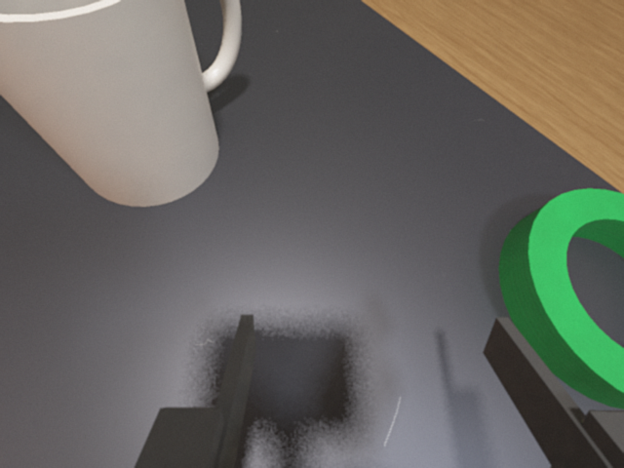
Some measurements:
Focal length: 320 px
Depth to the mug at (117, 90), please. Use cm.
11.3
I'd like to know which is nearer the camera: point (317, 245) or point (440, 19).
point (317, 245)
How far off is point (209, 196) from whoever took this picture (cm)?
18.4
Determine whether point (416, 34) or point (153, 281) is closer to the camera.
point (153, 281)
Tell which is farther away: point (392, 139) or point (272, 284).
point (392, 139)
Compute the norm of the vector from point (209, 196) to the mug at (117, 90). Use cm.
7.7
